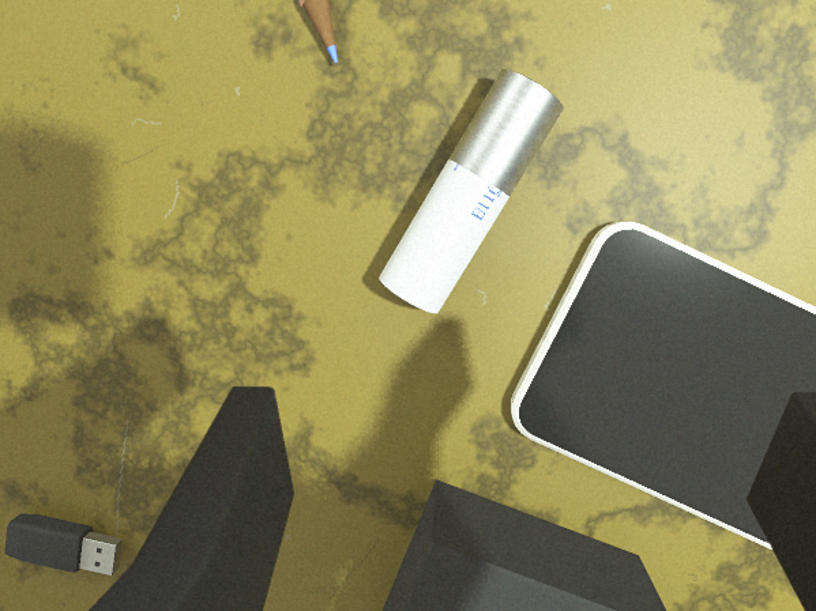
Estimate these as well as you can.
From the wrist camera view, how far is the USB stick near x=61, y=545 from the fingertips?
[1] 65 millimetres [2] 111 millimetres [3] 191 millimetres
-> 3
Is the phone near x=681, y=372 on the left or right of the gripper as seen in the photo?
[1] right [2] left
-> 1
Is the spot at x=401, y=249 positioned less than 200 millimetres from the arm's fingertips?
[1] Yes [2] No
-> 1
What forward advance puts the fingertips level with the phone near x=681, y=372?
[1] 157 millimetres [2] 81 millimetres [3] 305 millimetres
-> 2
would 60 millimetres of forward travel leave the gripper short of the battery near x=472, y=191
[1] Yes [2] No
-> 1
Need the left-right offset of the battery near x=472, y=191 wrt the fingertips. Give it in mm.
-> left: 5 millimetres
